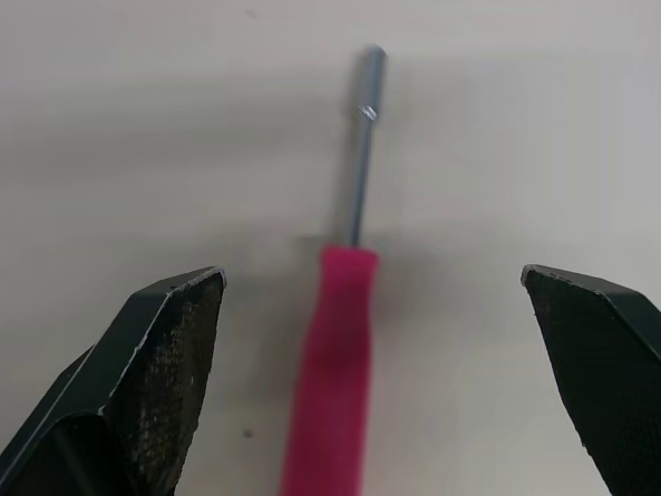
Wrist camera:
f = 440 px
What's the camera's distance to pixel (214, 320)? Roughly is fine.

The depth is 91 mm.

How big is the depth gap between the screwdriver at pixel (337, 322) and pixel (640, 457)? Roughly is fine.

About 51 mm further away.

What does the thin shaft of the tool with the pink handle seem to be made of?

Shiny grey metal

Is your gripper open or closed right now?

Open

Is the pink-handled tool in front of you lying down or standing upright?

It is lying down on the pale surface.

